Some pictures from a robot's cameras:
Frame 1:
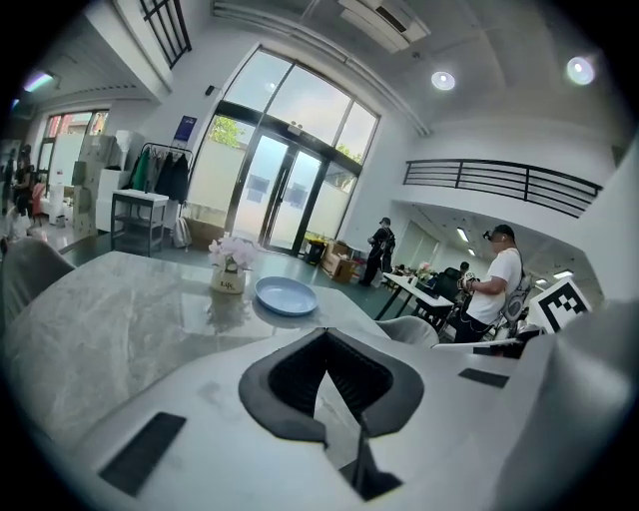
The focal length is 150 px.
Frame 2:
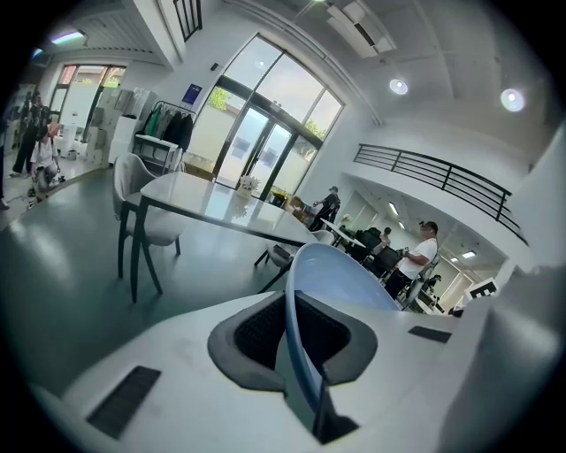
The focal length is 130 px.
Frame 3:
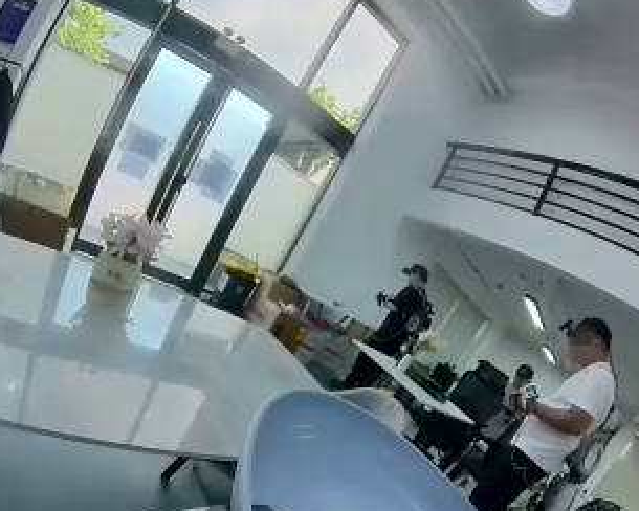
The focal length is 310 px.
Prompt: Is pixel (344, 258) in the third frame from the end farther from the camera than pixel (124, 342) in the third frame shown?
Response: Yes

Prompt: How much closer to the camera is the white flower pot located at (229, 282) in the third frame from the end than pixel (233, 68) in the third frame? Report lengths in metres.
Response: 2.8

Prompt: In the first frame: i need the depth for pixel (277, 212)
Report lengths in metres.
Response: 3.0

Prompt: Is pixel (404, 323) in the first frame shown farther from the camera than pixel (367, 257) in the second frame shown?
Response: No

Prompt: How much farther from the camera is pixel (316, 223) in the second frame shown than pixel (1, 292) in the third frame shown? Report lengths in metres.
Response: 3.7

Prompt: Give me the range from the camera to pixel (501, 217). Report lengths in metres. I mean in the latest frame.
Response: 3.8

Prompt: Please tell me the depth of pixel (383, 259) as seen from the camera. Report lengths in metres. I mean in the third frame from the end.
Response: 3.2

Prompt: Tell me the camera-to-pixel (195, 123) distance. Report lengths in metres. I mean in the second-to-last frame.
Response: 2.4

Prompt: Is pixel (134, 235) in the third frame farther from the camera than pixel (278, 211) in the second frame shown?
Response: No

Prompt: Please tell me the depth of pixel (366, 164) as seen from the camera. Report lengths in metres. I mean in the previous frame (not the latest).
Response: 3.8

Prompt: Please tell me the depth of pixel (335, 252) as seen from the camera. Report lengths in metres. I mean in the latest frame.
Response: 4.3

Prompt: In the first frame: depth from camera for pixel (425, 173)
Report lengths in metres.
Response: 3.2

